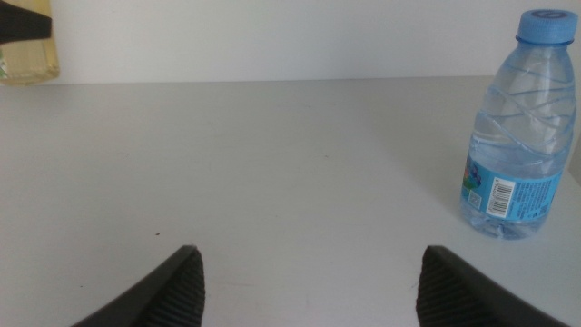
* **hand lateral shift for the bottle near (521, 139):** 14.9 cm to the right
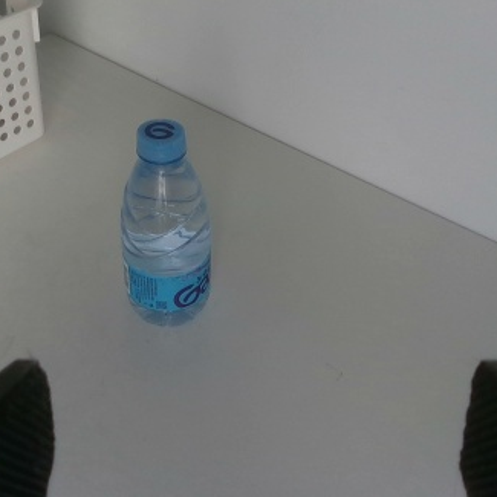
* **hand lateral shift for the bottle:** 4.9 cm to the left
